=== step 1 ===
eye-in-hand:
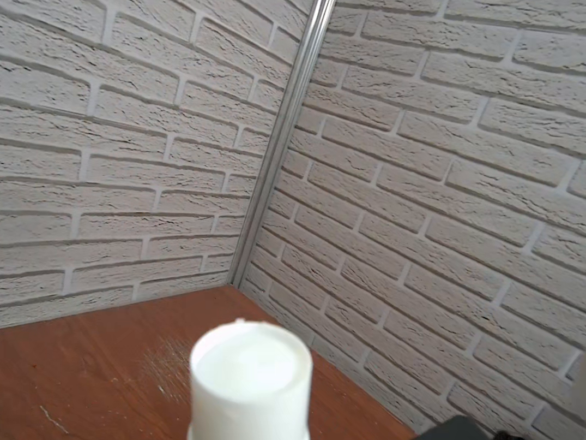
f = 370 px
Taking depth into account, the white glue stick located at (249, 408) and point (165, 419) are 479 mm apart.
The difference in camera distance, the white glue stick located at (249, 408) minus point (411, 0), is -647 mm.
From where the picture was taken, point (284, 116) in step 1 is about 835 mm away.
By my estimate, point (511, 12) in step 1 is 625 mm from the camera.
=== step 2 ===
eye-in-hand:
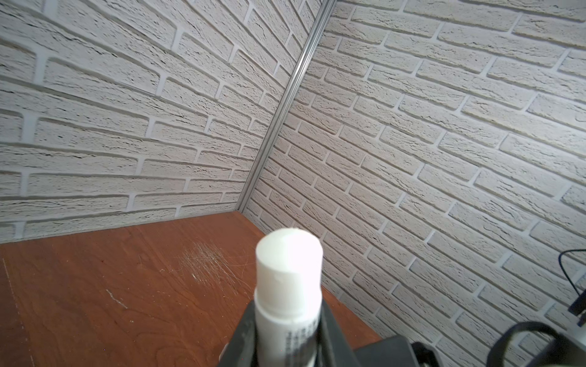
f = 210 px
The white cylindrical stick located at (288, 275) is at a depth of 65 mm.
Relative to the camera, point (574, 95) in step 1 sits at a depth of 585 mm.
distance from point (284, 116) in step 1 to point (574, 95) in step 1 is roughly 486 mm
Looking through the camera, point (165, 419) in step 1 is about 455 mm away.
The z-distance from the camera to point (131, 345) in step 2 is 313 mm.
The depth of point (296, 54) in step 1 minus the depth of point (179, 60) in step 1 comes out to 211 mm.
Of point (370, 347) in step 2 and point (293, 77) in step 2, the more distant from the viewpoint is point (293, 77) in step 2.
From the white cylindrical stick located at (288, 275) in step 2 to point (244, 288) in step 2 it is 508 mm.
